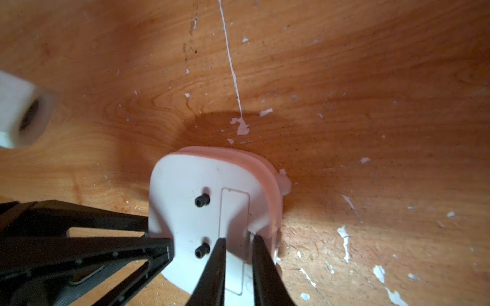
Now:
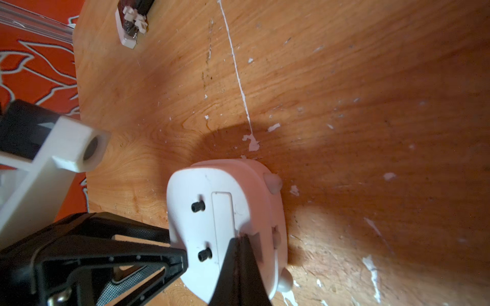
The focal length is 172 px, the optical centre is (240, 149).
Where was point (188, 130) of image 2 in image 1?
[161, 108]
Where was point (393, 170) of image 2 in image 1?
[368, 155]
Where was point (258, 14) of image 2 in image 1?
out of view
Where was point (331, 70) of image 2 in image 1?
[325, 63]
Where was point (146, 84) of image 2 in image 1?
[98, 45]
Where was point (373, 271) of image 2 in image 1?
[345, 238]
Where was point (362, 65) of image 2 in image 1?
[352, 63]
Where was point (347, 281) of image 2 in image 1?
[324, 249]
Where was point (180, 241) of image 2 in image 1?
[161, 230]
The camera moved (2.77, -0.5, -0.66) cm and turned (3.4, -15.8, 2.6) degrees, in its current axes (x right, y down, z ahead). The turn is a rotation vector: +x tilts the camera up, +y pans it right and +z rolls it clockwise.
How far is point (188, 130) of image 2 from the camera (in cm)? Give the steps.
Same point in image 1: (161, 108)
Lens distortion: small
Corrected for the turn = (161, 108) rotated by (-3.4, 15.8, -2.6) degrees = (212, 124)
Disparity in x = 212 - 188 = 24 px
Pixels from centre = 212 - 240 = -28 px
Depth = (focal length · move right - pixels from centre · move ahead) / disparity = (172 · 2.77 - (-28) · (-0.66)) / 24 = (476.44 - 18.48) / 24 = 457.96 / 24 = 19.1 cm
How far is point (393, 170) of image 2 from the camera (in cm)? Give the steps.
Same point in image 1: (368, 155)
Lens distortion: small
Corrected for the turn = (368, 155) rotated by (-3.4, 15.8, -2.6) degrees = (465, 160)
Disparity in x = 465 - 393 = 72 px
Pixels from centre = 465 - 240 = 225 px
Depth = (focal length · move right - pixels from centre · move ahead) / disparity = (172 · 2.77 - 225 · (-0.66)) / 72 = (476.44 - (-148.5)) / 72 = 624.94 / 72 = 8.7 cm
